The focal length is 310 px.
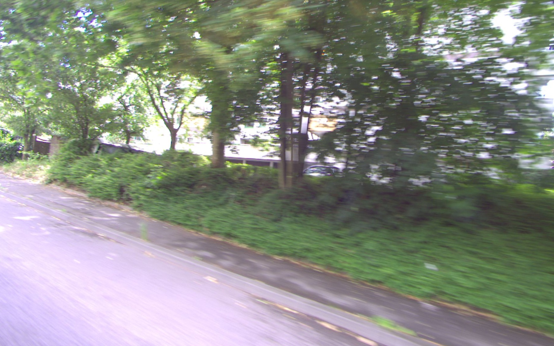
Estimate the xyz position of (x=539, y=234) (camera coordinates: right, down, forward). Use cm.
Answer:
(479, 108, 540)

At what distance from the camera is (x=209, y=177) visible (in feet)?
31.1

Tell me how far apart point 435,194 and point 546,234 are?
2205 millimetres

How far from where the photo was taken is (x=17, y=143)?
16741 millimetres

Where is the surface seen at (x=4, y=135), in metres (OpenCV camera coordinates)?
(-15.98, -2.09, 18.54)

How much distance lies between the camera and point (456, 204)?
5296mm

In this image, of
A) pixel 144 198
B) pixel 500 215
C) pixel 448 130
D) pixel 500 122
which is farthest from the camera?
pixel 144 198

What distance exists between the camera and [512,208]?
6.15m

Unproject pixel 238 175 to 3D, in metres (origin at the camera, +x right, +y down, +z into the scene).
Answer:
(-1.43, 0.07, 11.37)

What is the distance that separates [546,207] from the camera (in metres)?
5.79

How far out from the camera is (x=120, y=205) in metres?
9.44

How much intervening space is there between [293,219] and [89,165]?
26.9 ft

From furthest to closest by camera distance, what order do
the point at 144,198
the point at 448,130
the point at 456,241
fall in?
1. the point at 144,198
2. the point at 448,130
3. the point at 456,241

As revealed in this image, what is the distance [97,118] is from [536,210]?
13.7 m

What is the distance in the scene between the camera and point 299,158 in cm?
817

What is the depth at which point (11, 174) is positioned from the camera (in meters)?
14.6

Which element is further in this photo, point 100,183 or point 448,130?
point 100,183

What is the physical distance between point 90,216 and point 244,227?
3704 millimetres

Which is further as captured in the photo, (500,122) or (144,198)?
(144,198)

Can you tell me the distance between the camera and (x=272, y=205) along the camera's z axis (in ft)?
24.3

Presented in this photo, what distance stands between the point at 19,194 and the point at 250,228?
7.38 meters

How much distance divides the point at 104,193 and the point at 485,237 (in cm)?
1021

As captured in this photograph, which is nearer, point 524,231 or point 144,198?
point 524,231
